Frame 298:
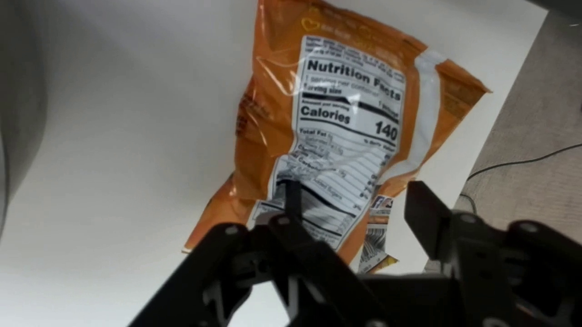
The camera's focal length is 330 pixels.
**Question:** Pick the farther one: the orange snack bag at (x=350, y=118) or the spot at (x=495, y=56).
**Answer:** the spot at (x=495, y=56)

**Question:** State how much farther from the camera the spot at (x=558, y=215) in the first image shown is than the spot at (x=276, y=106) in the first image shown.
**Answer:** 57.6 inches

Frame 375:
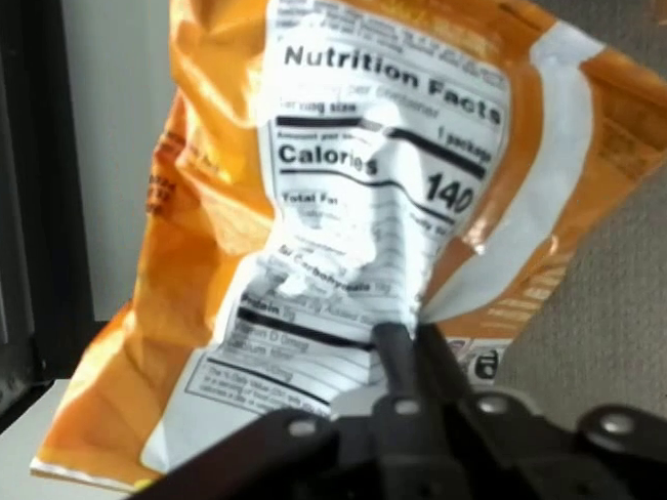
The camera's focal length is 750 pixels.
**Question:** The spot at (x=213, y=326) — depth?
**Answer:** 6.4 inches

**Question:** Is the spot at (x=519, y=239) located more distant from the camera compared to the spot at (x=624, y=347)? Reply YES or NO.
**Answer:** NO

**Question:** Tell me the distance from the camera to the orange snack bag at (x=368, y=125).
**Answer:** 5.9 inches

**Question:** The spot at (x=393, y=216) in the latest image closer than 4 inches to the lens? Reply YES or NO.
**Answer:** NO

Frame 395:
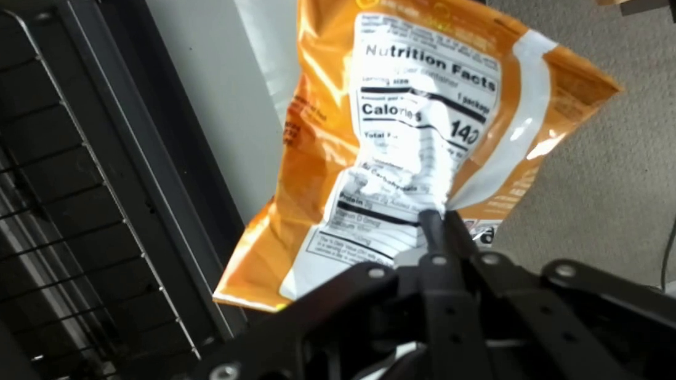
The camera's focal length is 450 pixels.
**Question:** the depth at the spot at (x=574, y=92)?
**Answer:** 5.9 inches

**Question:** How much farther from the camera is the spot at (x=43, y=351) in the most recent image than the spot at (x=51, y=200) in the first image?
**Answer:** 7.3 inches

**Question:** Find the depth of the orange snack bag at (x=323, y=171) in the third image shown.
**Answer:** 6.4 inches

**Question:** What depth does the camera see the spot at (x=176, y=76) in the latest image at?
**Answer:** 11.9 inches

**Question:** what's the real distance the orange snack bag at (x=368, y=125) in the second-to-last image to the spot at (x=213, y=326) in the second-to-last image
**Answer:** 2.1 inches

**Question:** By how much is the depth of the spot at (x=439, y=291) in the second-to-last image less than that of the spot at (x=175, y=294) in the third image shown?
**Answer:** 6.7 inches

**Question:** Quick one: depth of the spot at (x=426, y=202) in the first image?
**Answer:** 5.6 inches

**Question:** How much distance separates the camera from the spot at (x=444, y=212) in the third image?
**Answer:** 6.3 inches

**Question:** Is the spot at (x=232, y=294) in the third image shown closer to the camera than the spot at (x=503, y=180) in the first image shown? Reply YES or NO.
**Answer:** YES

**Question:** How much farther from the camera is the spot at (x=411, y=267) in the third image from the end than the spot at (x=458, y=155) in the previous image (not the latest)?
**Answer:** 4.2 inches

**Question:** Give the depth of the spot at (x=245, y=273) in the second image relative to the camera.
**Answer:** 6.3 inches

